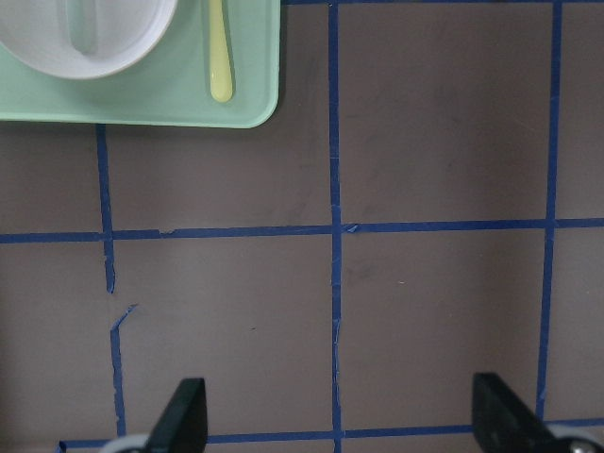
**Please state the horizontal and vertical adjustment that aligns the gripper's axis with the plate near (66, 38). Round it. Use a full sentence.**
In the end effector's frame, pointing the fingers straight at the plate near (66, 38) calls for a shift of 25 centimeters to the left and 22 centimeters up.

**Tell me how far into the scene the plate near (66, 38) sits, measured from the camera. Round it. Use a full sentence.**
The range from the camera to the plate near (66, 38) is 44 centimeters.

